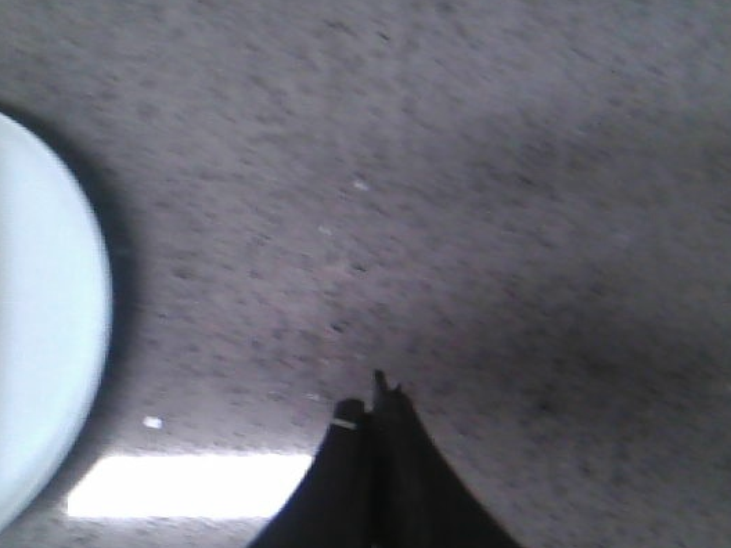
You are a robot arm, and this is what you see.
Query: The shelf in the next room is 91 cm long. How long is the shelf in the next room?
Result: The shelf in the next room is 91 cm long.
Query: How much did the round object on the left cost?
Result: Can't tell from the photo.
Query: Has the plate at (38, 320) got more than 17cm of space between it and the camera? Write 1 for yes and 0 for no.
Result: 1
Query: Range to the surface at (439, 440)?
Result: approximately 24.9cm
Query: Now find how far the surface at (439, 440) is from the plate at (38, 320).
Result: approximately 15.7cm
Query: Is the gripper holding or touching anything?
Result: The gripper doesn't appear to be holding anything.
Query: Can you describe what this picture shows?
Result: A dark gripper points over a speckled brownish-grey surface, with part of a pale round object at the left edge and a bright white rectangle near the bottom.
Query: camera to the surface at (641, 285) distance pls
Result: approximately 25.1cm
